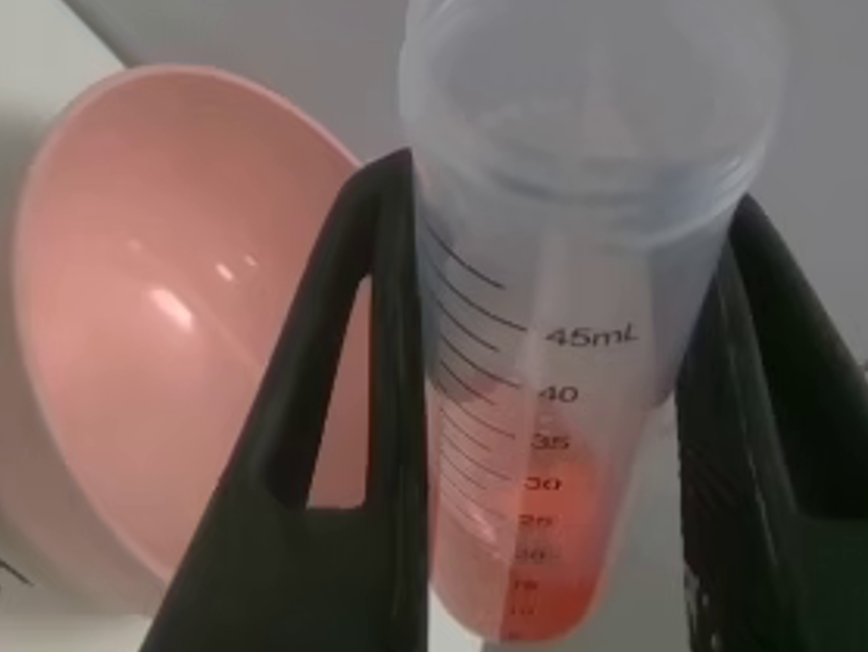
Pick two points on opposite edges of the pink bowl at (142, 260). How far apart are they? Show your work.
True size: about 12.8 cm
Edge pixels: (24, 536), (226, 73)
Size in the image = sqrt((226 - 24)^2 + (536 - 73)^2) = 505 px
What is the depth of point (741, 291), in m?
0.102
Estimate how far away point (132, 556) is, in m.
0.200
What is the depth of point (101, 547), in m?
0.207
